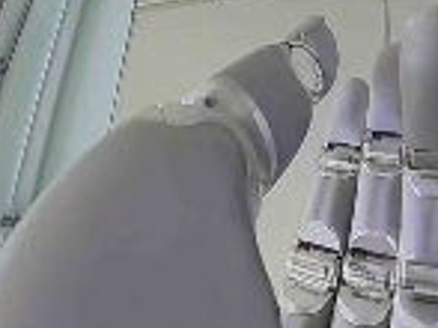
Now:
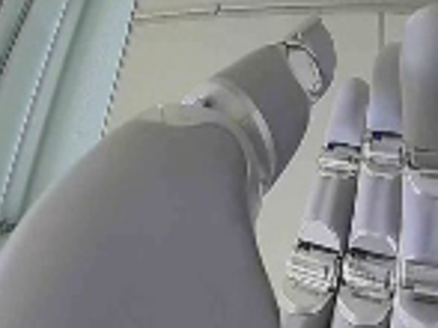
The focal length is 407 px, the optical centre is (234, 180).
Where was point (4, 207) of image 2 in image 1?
[15, 204]
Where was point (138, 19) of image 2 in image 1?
[141, 6]
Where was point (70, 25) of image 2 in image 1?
[72, 18]
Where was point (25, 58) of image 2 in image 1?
[29, 53]
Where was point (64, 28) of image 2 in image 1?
[67, 21]
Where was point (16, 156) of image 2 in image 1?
[24, 151]
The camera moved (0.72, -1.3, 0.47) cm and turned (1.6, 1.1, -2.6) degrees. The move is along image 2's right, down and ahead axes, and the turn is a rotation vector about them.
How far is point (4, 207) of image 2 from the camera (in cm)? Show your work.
Same point in image 1: (15, 204)
Lens distortion: too large to triangulate
Depth ≈ 168.0 cm
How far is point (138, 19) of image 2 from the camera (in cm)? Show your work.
Same point in image 1: (141, 6)
Lens distortion: too large to triangulate
Depth ≈ 145.6 cm
